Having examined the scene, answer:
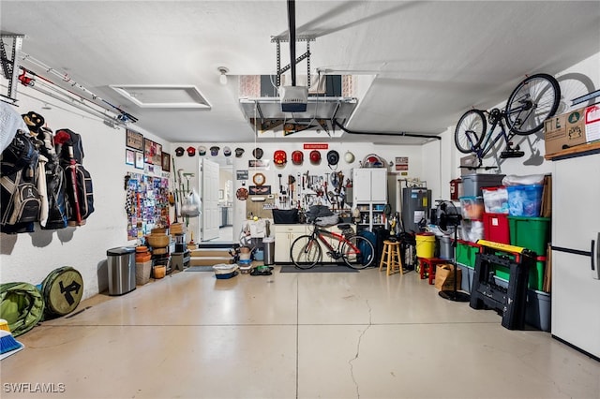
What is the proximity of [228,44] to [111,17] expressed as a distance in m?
0.84

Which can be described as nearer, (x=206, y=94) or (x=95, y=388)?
(x=95, y=388)

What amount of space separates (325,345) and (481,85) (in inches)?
134

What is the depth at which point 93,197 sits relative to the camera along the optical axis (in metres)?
3.27

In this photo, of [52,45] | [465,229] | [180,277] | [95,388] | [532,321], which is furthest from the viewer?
[180,277]

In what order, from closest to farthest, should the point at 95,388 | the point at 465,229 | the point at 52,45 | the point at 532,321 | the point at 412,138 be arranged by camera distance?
the point at 95,388 < the point at 52,45 < the point at 532,321 < the point at 465,229 < the point at 412,138

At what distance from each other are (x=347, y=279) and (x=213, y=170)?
415 centimetres

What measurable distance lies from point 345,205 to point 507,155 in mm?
3029

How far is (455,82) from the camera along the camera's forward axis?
288 cm

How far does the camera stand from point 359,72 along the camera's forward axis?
103 inches

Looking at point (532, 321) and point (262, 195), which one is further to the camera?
point (262, 195)

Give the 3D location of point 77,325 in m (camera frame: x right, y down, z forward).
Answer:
(-2.37, 1.34, 2.60)

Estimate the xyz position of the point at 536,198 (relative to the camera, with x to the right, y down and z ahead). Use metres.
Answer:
(2.45, -0.01, 2.53)

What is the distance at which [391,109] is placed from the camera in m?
3.67

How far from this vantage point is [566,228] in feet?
7.09

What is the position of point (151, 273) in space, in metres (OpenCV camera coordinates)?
(-2.56, 1.29, 4.22)

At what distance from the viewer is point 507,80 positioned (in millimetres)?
2809

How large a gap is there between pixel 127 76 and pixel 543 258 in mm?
4758

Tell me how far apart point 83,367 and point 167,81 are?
111 inches

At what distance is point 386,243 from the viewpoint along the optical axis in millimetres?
4500

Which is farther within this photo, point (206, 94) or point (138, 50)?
point (206, 94)

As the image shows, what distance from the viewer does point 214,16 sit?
5.91 ft

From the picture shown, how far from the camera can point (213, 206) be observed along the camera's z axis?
6258 millimetres
